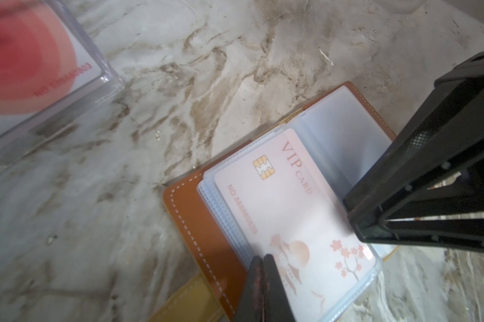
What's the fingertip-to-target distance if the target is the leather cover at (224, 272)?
1.8 cm
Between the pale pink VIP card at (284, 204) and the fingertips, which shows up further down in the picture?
the fingertips
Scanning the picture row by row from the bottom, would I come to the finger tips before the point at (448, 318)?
no
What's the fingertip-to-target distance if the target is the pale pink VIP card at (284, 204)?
3.2 cm
